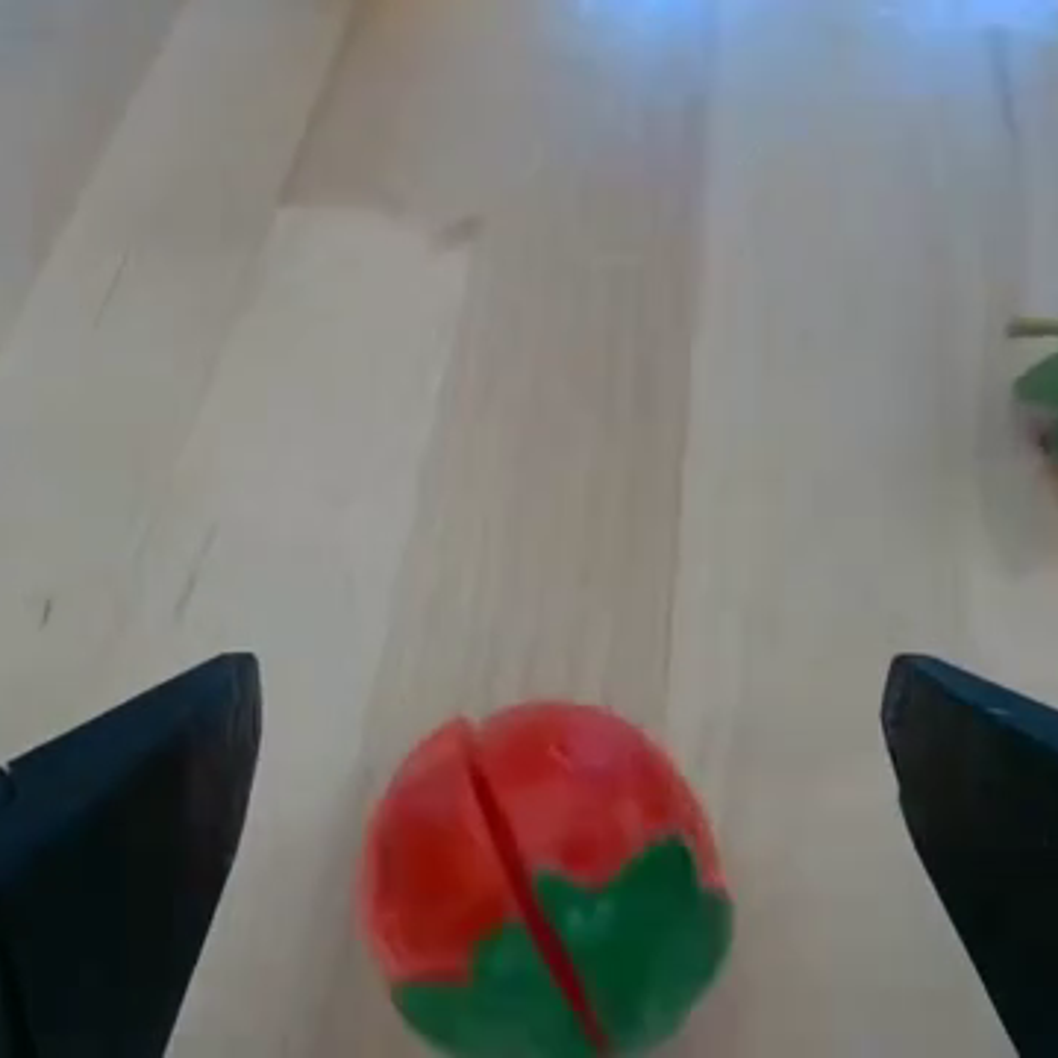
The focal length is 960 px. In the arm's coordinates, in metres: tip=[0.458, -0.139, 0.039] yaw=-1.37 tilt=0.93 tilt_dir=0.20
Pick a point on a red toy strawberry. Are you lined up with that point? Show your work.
Red toy strawberry: pixel (542, 903)
Where the gripper would land if lowered vertically: (548, 730)
Error right in the picture ≈ -0.001 m
Error up in the picture ≈ -0.021 m
Picture right, in the arm's axes = (cos(yaw), sin(yaw)) = (cos(-1.37), sin(-1.37)) = (0.199, -0.980)
Picture up, in the arm's axes = (-sin(yaw), cos(yaw)) = (0.980, 0.199)
Move = error right · picture right + error up · picture up = -0.001 · (0.199, -0.980) + (-0.021) · (0.980, 0.199) = (-0.021, -0.003) m
New position = tip + move = (0.458, -0.139) + (-0.021, -0.003) = (0.437, -0.142) m
Length of the move = √((-0.021)² + (-0.003)²) = 0.021 m
Lined up (within 0.02 m)? 0.021 ≥ 0.02, so no
